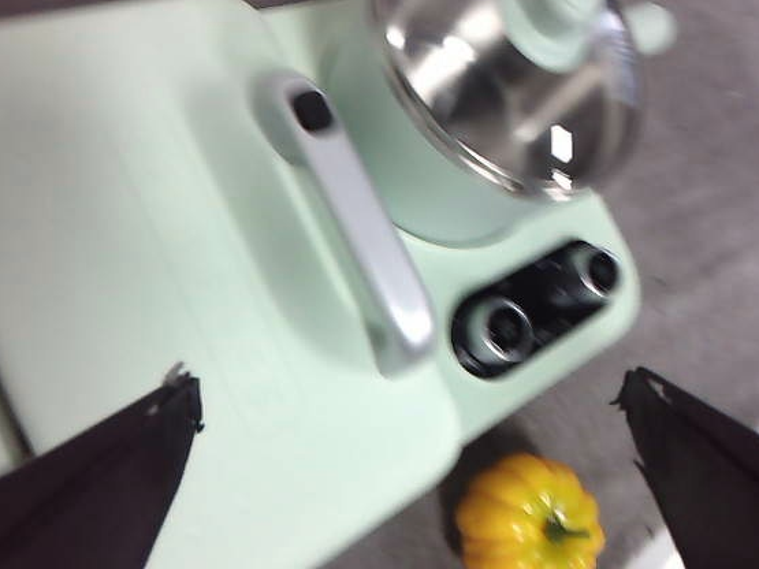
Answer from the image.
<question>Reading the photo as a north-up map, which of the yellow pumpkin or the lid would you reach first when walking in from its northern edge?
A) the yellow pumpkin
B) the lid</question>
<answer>B</answer>
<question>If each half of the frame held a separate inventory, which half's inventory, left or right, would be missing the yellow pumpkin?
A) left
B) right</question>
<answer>A</answer>
